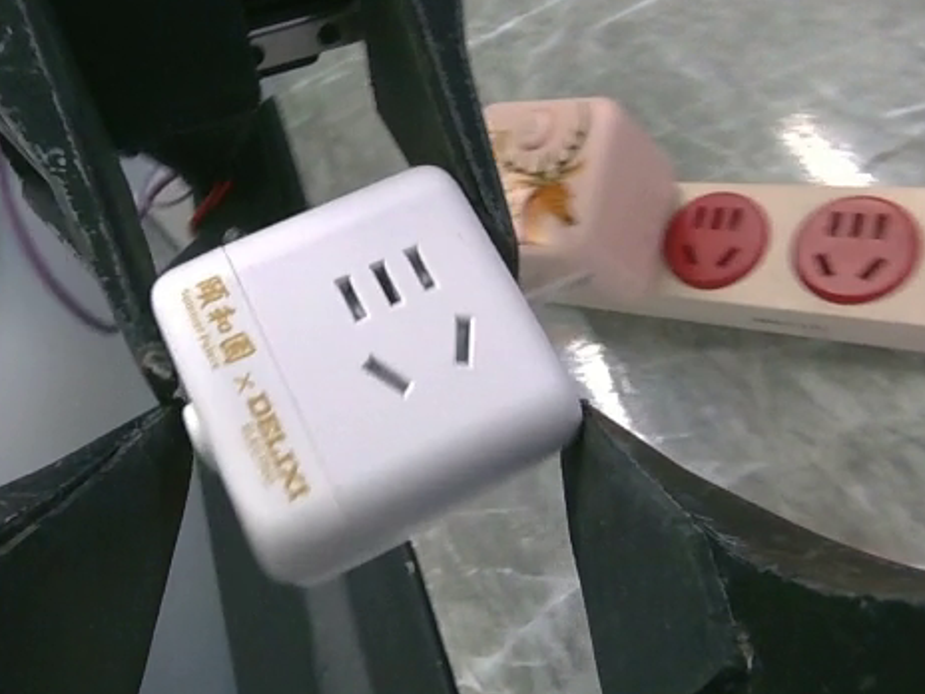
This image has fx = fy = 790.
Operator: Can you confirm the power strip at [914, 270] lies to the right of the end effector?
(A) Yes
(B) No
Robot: A
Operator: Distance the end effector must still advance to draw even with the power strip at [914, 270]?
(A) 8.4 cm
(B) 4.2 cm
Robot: A
